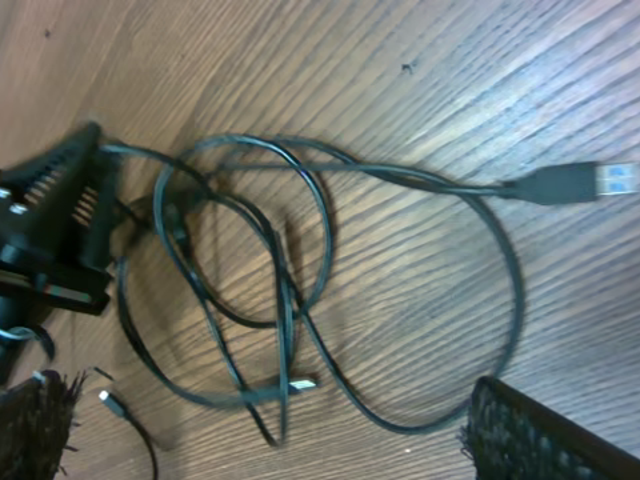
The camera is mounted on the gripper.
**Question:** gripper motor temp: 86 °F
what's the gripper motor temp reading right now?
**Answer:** 86 °F

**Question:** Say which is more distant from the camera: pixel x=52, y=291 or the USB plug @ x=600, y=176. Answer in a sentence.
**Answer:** In terms of distance to the camera, between pixel x=52, y=291 and the USB plug @ x=600, y=176 the larger belongs to pixel x=52, y=291.

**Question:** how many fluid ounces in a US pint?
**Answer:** There are 16 US fluid ounces in a US pint.

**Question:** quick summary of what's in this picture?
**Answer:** A tangled black cable with a USB plug lies on a wood-grain surface, with a black device at the left and dark, rough-edged gripper fingers in the bottom corners.

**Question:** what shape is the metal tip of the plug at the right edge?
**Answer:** It's a flat rectangle.

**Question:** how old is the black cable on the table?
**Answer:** Can't tell the cable's age from a photo.

